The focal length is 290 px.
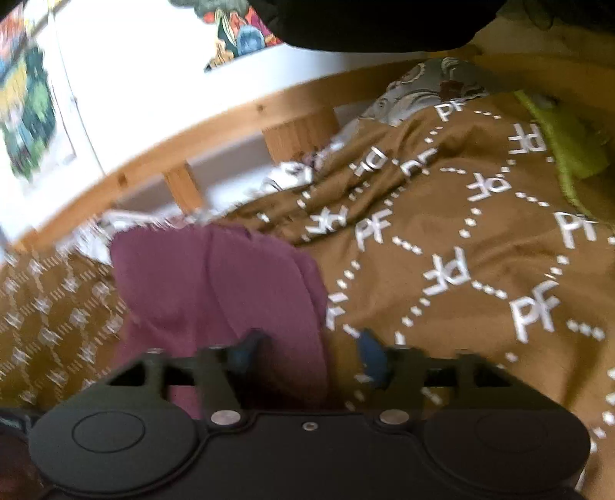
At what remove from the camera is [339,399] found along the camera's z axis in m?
0.176

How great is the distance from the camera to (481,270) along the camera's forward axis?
0.541 feet

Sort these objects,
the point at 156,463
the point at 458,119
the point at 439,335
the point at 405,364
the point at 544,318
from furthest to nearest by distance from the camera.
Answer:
the point at 458,119 > the point at 439,335 > the point at 544,318 > the point at 405,364 > the point at 156,463

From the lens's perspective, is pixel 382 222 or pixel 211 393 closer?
pixel 211 393

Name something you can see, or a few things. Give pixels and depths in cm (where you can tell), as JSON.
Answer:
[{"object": "bedcover", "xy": [481, 269], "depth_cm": 16.5}, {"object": "wooden bed rail", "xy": [231, 127], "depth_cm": 41.1}, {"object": "garment", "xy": [219, 285]}, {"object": "green cloth", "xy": [565, 146]}]

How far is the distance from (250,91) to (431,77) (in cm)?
31.7

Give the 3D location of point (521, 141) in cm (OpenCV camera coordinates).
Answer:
(16.8, -10.2, 17.0)

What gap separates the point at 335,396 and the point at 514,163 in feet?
0.730

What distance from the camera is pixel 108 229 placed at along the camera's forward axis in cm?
45.1

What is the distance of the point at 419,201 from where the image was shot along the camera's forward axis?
0.214 meters

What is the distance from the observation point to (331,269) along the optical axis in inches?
9.59

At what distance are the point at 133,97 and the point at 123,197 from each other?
0.669ft

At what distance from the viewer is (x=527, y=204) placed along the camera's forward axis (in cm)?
15.3

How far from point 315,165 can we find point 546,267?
0.300m

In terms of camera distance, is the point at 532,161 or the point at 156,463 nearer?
the point at 156,463

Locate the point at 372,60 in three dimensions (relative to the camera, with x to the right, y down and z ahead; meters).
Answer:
(0.108, -0.374, 0.413)

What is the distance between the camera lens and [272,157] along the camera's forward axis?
1.473ft

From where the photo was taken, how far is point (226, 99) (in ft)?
1.442
